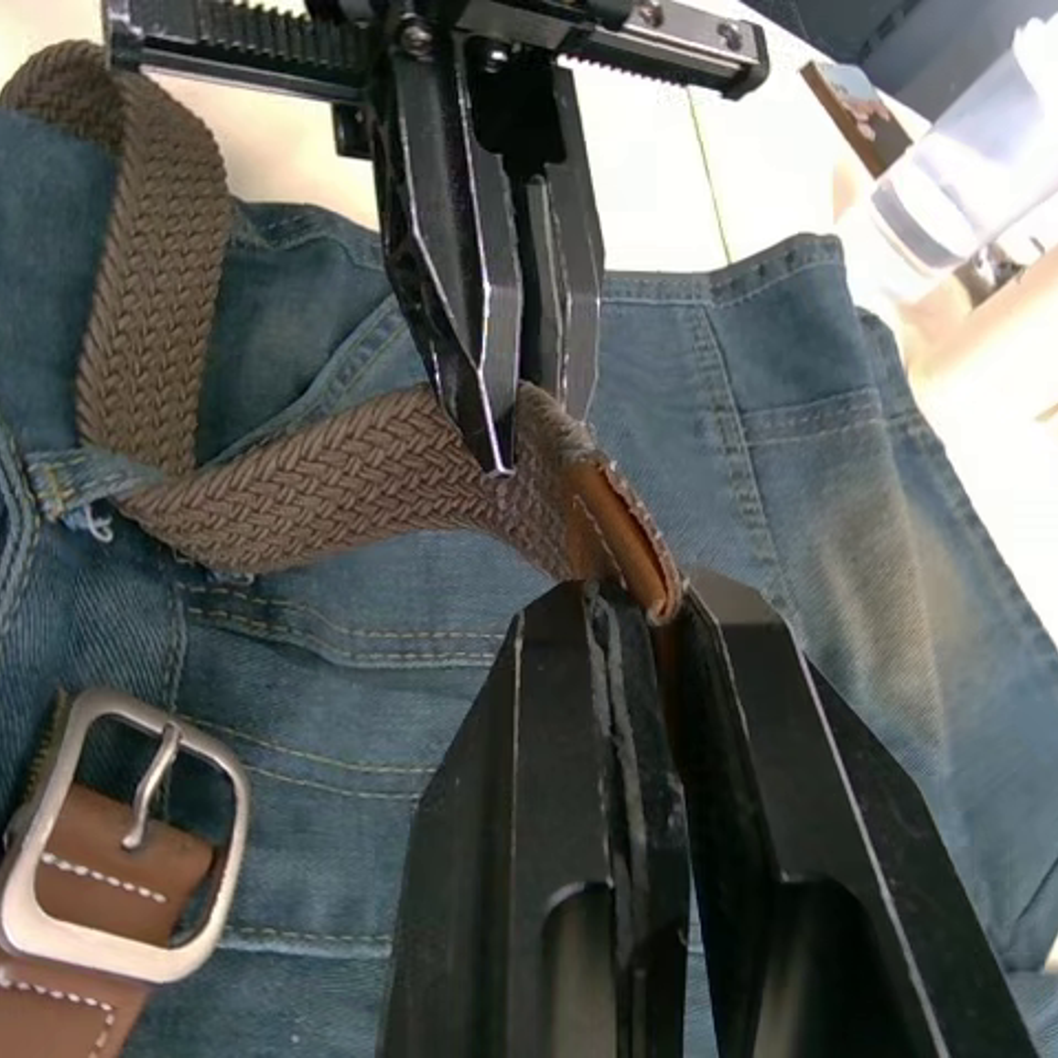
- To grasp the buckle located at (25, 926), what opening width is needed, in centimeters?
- 3.4 centimeters
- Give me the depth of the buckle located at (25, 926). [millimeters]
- 118 millimeters
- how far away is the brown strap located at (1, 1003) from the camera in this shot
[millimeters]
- 117 millimeters
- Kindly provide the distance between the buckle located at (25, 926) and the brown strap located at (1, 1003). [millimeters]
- 11 millimeters
